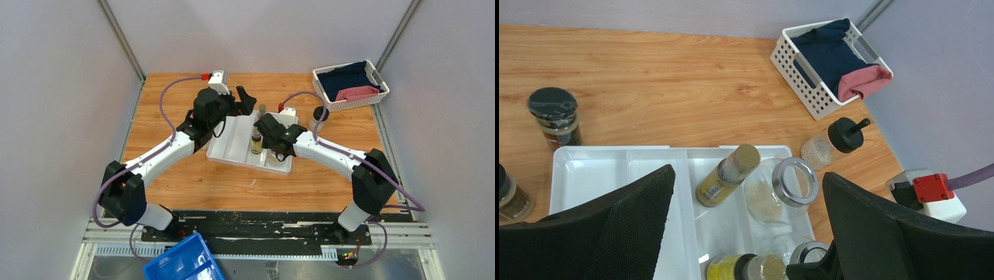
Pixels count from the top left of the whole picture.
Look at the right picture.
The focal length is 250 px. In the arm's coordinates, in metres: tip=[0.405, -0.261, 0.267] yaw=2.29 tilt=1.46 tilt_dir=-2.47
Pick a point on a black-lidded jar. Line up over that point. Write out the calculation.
Black-lidded jar: pixel (554, 117)
Where the gripper would land: (677, 245)
Error right in the picture ≈ -0.160 m
Error up in the picture ≈ 0.090 m
Picture right, in the arm's axes = (cos(yaw), sin(yaw)) = (cos(2.29), sin(2.29)) = (-0.659, 0.752)
Picture up, in the arm's axes = (-sin(yaw), cos(yaw)) = (-0.752, -0.659)
Move = error right × picture right + error up × picture up = -0.160 × (-0.659, 0.752) + 0.090 × (-0.752, -0.659) = (0.038, -0.180) m
New position = tip + move = (0.405, -0.261) + (0.038, -0.180) = (0.443, -0.441) m
Distance to move = √(0.038² + (-0.180)²) = 0.184 m
Already lined up (within 0.02 m)? 0.184 ≥ 0.02, so no
